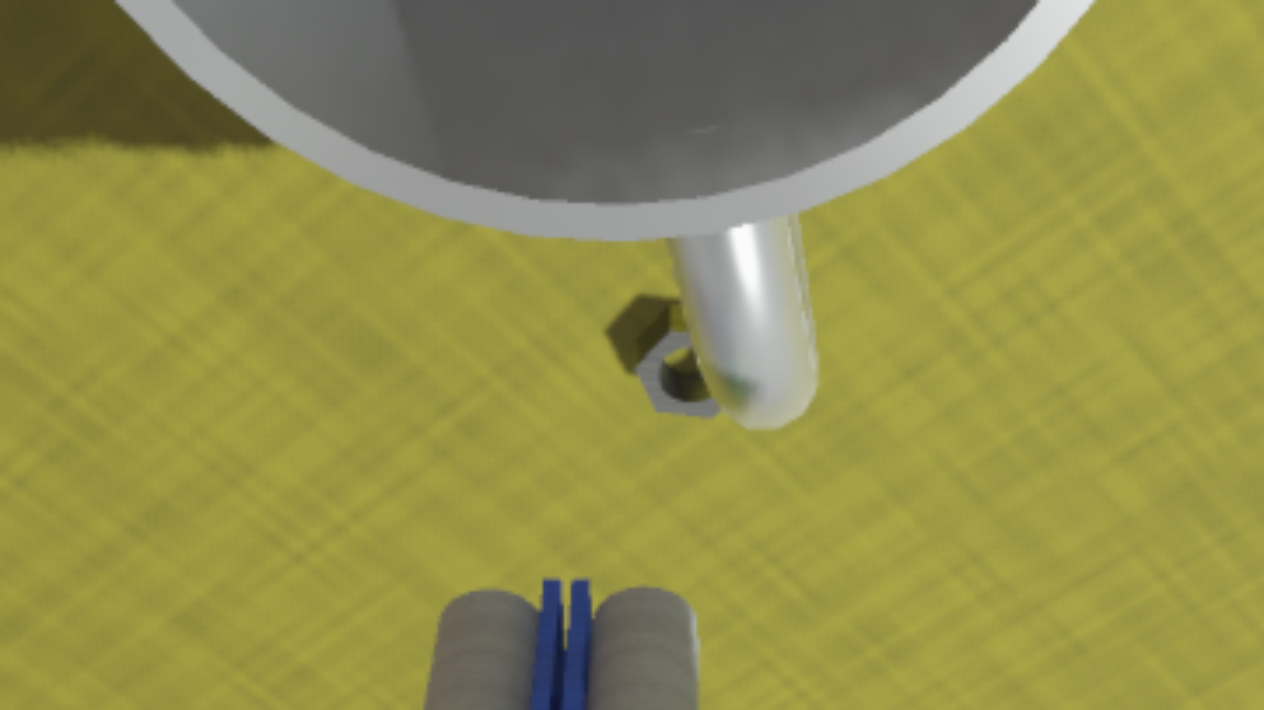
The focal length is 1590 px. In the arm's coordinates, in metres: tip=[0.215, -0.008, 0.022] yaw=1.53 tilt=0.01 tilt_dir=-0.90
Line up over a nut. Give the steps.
Nut: at (667, 379)
Going straight down, the gripper lands at: (607, 210)
Offset right in the picture ≈ 0.007 m
Offset up in the picture ≈ -0.024 m
Picture right, in the arm's axes = (cos(yaw), sin(yaw)) = (cos(1.53), sin(1.53)) = (0.041, 0.999)
Picture up, in the arm's axes = (-sin(yaw), cos(yaw)) = (-0.999, 0.041)
Move = offset right * picture right + offset up * picture up = 0.007 * (0.041, 0.999) + (-0.024) * (-0.999, 0.041) = (0.024, 0.006) m
New position = tip + move = (0.215, -0.008) + (0.024, 0.006) = (0.239, -0.002) m
Distance to move = sqrt(0.024^2 + 0.006^2) = 0.025 m
Already lined up (within 0.02 m)? 0.025 >= 0.02, so no
